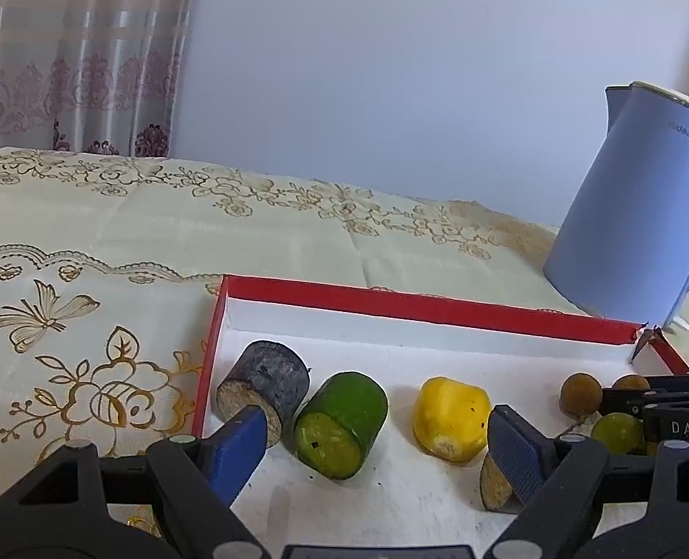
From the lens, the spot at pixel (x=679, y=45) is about 0.716 m away.
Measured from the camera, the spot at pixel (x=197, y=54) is 1.084 m away.
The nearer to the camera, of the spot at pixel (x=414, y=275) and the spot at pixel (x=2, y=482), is the spot at pixel (x=2, y=482).
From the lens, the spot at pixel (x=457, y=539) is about 0.175 m away.
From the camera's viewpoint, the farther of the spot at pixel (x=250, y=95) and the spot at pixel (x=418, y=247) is the spot at pixel (x=250, y=95).
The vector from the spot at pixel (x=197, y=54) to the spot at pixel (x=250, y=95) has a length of 0.193 m.
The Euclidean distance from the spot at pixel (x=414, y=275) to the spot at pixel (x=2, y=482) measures 0.327 m.
